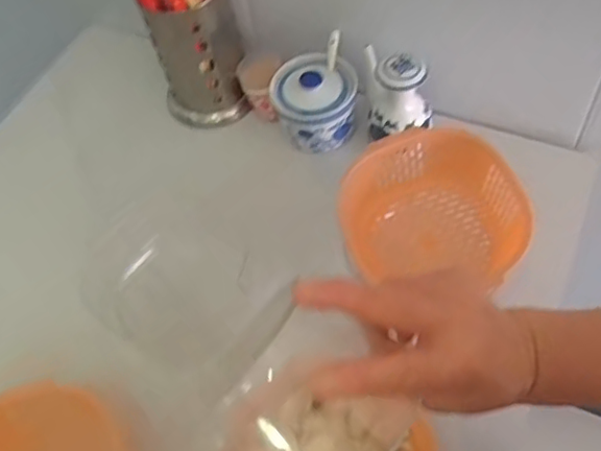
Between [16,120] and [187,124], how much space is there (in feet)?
0.807

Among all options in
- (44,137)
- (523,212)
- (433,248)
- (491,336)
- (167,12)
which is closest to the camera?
(491,336)

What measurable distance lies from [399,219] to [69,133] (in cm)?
45.2

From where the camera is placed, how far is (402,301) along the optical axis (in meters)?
0.306

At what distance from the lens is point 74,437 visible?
1.694 ft

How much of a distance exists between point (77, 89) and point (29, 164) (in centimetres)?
14.7

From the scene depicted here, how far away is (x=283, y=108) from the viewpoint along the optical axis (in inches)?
26.31

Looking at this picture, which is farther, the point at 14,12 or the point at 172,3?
the point at 14,12

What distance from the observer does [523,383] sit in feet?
1.127

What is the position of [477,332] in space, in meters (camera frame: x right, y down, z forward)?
(0.093, 0.056, 0.321)

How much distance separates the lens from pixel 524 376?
343 mm

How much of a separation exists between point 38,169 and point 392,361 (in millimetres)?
585

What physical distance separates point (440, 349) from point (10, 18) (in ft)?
4.785

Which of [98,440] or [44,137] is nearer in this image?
[98,440]

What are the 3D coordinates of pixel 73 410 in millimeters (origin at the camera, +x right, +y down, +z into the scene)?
(-193, 158, 520)

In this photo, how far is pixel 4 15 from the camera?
1424 mm

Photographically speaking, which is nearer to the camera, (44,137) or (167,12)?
(167,12)

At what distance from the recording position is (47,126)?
2.628 feet

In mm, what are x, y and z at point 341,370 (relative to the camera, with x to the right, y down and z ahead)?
(19, 67, 285)

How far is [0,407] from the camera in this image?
0.519m

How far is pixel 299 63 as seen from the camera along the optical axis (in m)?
0.683

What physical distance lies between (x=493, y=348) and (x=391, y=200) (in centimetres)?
28.8

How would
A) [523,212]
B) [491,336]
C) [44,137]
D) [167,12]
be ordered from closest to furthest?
[491,336] < [523,212] < [167,12] < [44,137]
